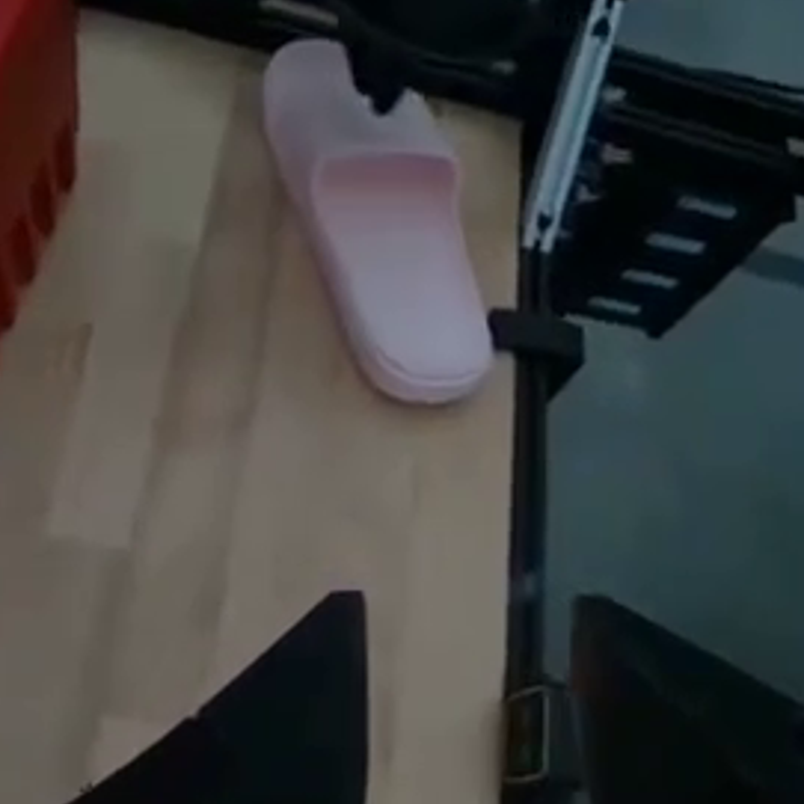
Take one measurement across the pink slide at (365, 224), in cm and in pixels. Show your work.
Actual span ≈ 9.8 cm
Opposite edges: (313, 246), (458, 187)
Apparent span = √((458 − 313)² + (246 − 187)²) = 157 px
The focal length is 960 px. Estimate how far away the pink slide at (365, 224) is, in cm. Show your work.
Depth = focal length × actual span / apparent span = 960 × 9.8 / 157 = 59.9 cm
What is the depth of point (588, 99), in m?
0.597
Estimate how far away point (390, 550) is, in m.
0.520
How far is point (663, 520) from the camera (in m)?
1.616
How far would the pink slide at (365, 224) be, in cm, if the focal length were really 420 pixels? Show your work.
Depth = focal length × actual span / apparent span = 420 × 9.8 / 157 = 26.2 cm
